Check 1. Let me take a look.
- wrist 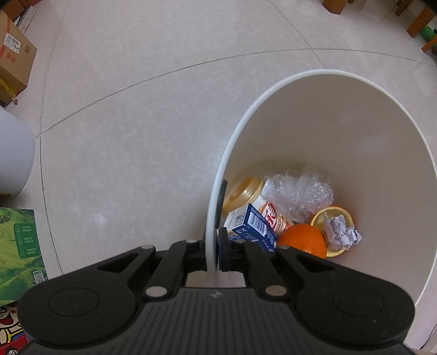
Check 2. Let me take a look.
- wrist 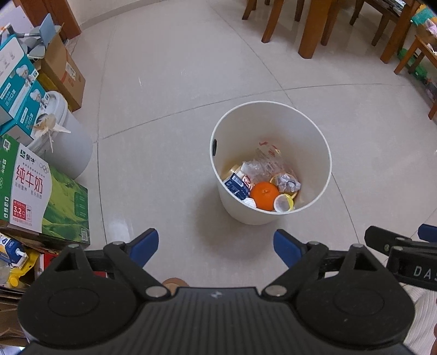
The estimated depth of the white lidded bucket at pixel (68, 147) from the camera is 532 mm.
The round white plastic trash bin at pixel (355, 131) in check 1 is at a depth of 168 mm.
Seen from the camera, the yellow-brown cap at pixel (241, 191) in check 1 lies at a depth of 282 mm.
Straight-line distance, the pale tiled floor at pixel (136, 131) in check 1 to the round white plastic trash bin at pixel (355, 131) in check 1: 382 mm.
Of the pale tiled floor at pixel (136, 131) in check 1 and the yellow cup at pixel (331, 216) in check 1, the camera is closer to the yellow cup.
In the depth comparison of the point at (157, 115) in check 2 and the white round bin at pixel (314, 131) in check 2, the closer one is the white round bin at pixel (314, 131) in check 2.
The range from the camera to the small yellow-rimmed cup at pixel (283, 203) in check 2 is 457 mm.
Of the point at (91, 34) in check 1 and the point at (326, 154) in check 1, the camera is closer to the point at (326, 154) in check 1.
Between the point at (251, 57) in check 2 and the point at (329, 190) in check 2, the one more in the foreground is the point at (329, 190) in check 2.
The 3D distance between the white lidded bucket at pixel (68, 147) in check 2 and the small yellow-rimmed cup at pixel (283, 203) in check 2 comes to 672 mm.
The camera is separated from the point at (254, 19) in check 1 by 438 mm.
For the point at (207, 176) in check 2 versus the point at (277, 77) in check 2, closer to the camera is the point at (207, 176) in check 2.
